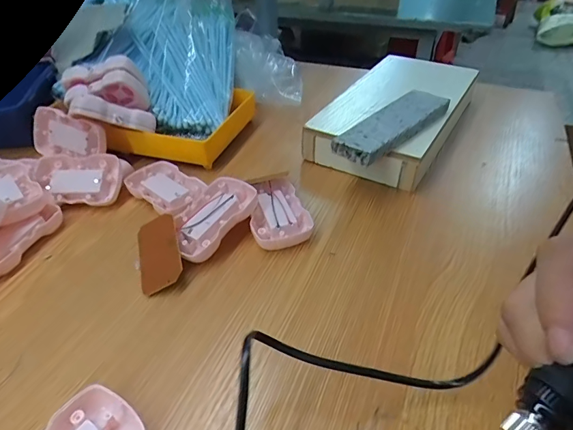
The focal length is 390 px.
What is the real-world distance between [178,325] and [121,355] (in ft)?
0.138

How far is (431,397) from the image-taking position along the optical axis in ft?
0.802

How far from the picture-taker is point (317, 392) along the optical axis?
0.250 meters

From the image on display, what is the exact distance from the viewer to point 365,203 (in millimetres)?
401

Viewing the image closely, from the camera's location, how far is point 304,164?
459 mm

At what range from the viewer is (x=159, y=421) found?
0.780 feet

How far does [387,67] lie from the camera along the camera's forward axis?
55.2 centimetres

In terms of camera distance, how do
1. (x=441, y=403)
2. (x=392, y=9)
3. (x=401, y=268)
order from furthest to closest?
(x=392, y=9), (x=401, y=268), (x=441, y=403)

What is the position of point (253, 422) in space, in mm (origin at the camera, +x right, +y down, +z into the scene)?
(-20, 125, 236)

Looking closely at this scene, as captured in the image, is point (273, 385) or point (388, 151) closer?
point (273, 385)

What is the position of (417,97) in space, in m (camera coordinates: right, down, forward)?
(0.146, -0.131, 0.437)

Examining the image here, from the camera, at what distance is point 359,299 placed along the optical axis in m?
0.306

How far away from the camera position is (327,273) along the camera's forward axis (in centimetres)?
32.8

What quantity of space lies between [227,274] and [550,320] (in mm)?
235

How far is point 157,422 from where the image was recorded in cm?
23.8

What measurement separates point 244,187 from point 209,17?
32.2 cm

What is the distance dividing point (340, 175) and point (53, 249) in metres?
0.293

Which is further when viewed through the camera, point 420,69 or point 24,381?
point 420,69

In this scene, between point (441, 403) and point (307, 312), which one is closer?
point (441, 403)

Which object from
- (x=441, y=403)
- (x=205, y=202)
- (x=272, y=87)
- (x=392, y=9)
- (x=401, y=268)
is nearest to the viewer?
(x=441, y=403)

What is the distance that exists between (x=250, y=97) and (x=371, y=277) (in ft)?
1.042

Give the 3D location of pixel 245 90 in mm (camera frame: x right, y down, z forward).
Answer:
(-56, -171, 538)

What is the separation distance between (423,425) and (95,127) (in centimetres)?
41.0
